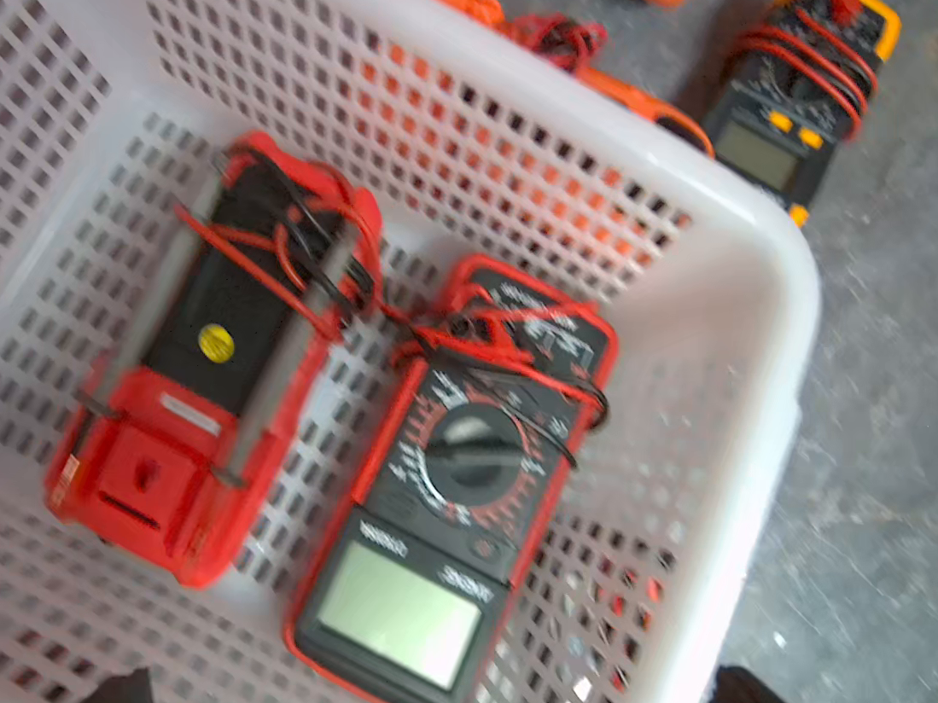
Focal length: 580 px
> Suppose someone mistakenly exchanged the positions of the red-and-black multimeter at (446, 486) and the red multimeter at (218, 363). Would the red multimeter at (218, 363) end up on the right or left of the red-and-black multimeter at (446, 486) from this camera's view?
right
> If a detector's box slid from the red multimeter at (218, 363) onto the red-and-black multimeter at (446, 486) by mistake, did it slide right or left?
right
